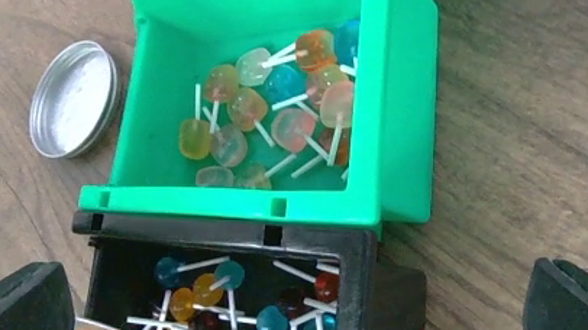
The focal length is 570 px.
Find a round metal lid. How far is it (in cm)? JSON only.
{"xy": [74, 99], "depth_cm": 40.9}
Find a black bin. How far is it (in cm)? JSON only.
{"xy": [385, 323], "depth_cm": 18.9}
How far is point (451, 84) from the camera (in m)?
0.257
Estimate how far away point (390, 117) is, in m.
0.206
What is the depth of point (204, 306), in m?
0.277
